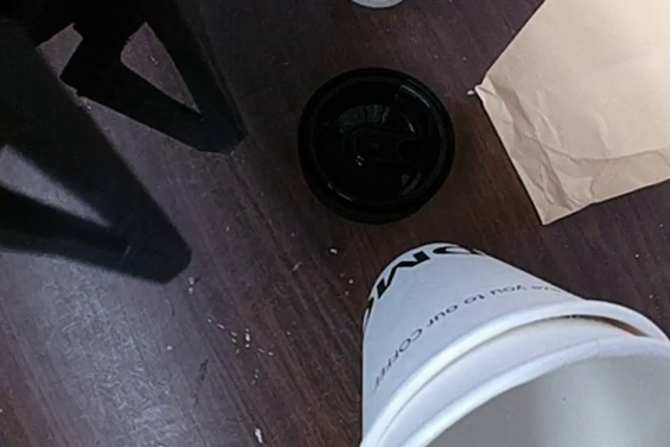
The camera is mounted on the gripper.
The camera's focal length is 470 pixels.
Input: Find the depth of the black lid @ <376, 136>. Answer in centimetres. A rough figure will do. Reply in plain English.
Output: Seen from the camera, the black lid @ <376, 136> lies at a depth of 28 cm.
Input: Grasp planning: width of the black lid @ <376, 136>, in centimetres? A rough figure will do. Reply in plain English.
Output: The physical width of the black lid @ <376, 136> comes out to 9 cm.
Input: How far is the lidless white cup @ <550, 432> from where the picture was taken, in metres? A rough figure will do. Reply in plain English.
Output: The estimated depth of the lidless white cup @ <550, 432> from the camera is 0.14 m.
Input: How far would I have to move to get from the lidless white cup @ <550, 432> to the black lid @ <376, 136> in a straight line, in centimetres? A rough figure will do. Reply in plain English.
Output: The actual distance between the lidless white cup @ <550, 432> and the black lid @ <376, 136> is close to 20 cm.
